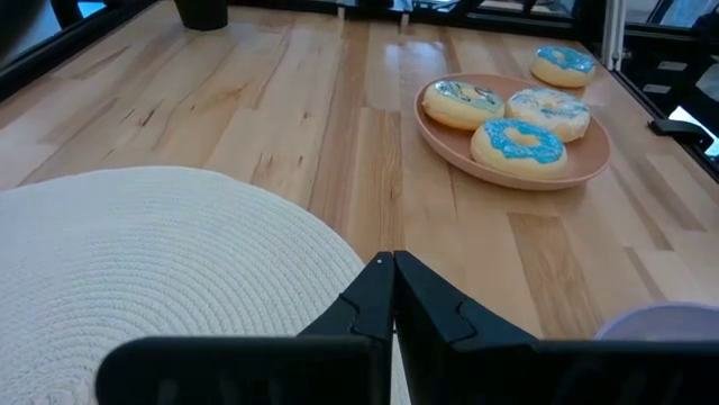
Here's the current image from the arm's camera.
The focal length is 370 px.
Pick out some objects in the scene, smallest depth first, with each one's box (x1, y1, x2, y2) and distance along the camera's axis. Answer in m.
1. purple bowl: [595, 303, 719, 341], 0.224 m
2. white woven placemat: [0, 168, 363, 405], 0.233 m
3. blue frosted donut: [483, 118, 565, 164], 0.310 m
4. pink plate: [415, 73, 610, 191], 0.347 m
5. blue frosted donut: [537, 46, 594, 73], 0.471 m

